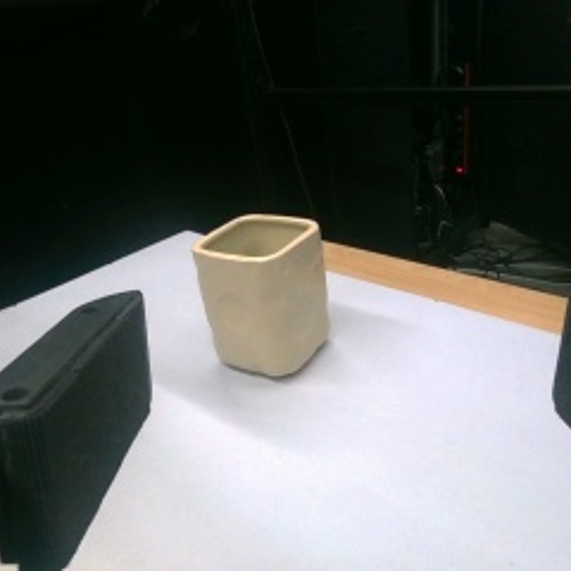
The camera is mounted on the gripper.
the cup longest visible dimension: 13.9 centimetres.
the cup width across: 9.5 centimetres.
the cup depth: 36.9 centimetres.
